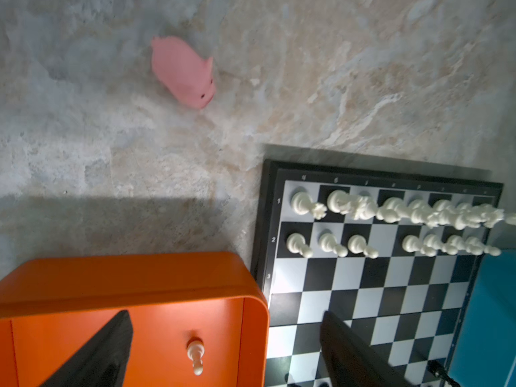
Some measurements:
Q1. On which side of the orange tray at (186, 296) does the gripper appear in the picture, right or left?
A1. Right.

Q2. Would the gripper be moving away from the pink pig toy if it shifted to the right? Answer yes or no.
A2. Yes.

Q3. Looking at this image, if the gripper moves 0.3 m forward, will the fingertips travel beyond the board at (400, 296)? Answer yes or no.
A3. Yes.

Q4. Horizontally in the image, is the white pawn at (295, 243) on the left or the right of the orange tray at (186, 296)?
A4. Right.

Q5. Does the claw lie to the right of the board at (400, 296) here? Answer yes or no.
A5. No.

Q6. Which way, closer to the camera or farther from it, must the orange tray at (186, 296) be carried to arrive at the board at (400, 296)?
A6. Farther.

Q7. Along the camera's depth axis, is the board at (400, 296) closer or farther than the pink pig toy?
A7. Farther.

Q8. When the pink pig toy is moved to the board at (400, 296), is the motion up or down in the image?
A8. Down.

